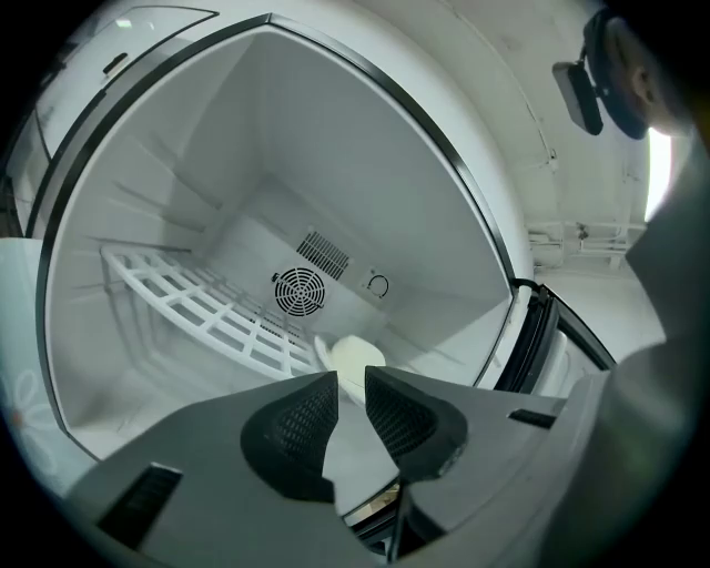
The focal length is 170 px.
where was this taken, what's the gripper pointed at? It's pointed into an open white fridge-like cabinet in an indoor room.
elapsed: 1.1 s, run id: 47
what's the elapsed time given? The elapsed time is 1.1 s.
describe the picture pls A wide-angle wrist view shows two dark-padded gripper jaws reaching into a nearly empty white cabinet with a slatted shelf and a round vent, with part of a person at the upper right.
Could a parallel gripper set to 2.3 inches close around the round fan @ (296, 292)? no
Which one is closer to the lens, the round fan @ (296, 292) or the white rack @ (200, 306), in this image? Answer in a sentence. Of the two, the round fan @ (296, 292) and the white rack @ (200, 306), the one nearest the camera is the white rack.
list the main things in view gripper jaws, white shelf, round vent, cabinet interior, person's head
